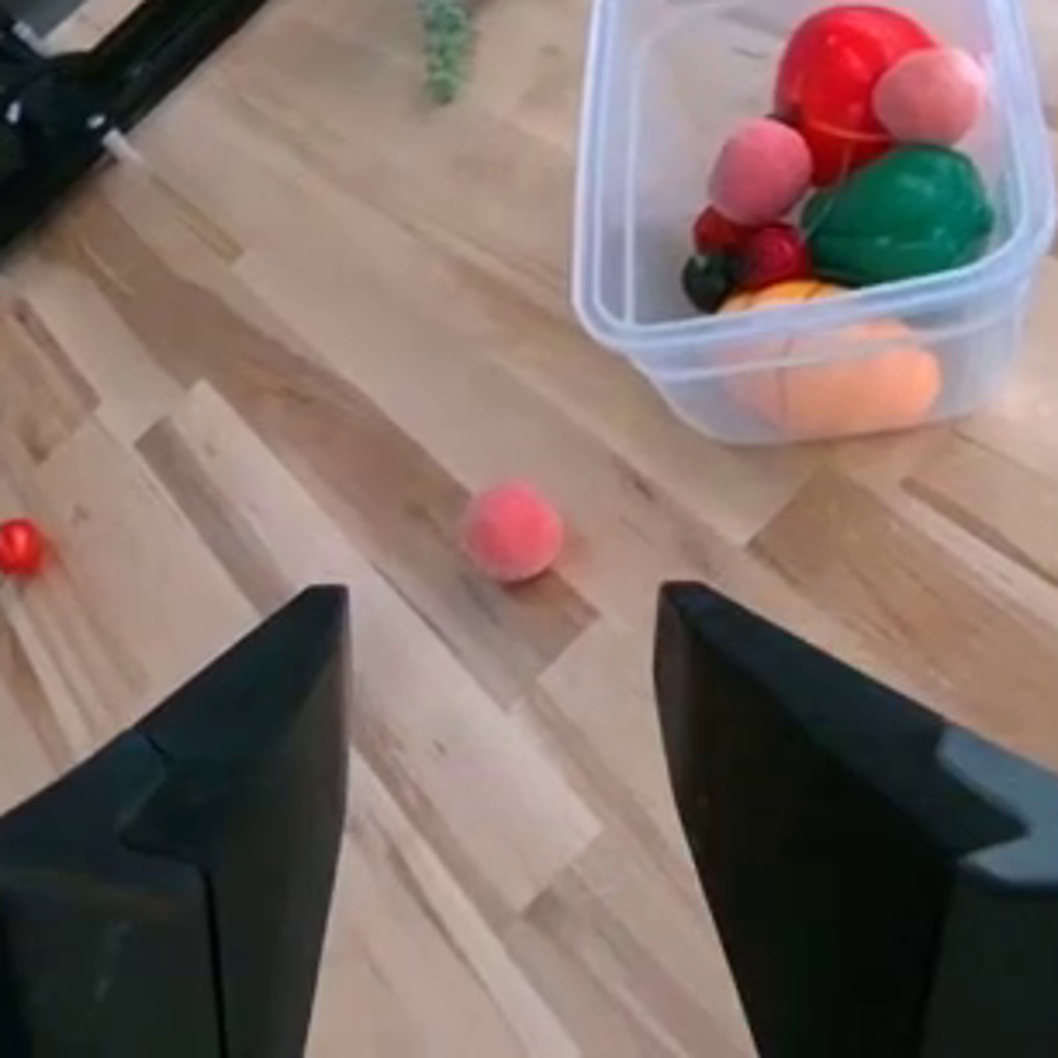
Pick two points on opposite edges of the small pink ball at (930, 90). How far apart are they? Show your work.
True size ≈ 2.8 cm
Opposite edges: (930, 50), (930, 143)
Size in pixels = 143 − 50 = 93 px
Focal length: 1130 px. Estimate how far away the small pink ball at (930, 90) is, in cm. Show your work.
Distance = focal length × true size ÷ size in pixels = 1130 × 2.8 ÷ 93 = 34.0 cm
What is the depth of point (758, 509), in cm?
35.4
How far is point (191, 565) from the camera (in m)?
0.455
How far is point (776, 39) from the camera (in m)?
0.460
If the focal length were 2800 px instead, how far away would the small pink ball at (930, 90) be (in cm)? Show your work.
Distance = focal length × true size ÷ size in pixels = 2800 × 2.8 ÷ 93 = 84.3 cm
